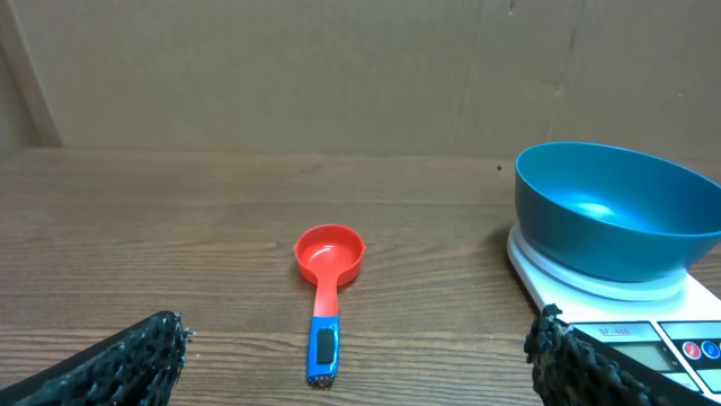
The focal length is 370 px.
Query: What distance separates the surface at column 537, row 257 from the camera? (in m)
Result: The distance between the lens and the surface at column 537, row 257 is 0.325 meters.
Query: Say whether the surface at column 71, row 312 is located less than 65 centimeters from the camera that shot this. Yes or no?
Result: Yes
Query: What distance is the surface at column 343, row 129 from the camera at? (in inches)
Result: The estimated depth of the surface at column 343, row 129 from the camera is 23.3 inches.
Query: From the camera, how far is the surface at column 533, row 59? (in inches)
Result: The surface at column 533, row 59 appears at a camera distance of 21.3 inches.
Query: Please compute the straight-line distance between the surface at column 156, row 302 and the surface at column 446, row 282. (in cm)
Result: The direct distance between the surface at column 156, row 302 and the surface at column 446, row 282 works out to 26.2 centimeters.
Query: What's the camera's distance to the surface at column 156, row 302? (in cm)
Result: The surface at column 156, row 302 sits 31.6 centimeters from the camera.
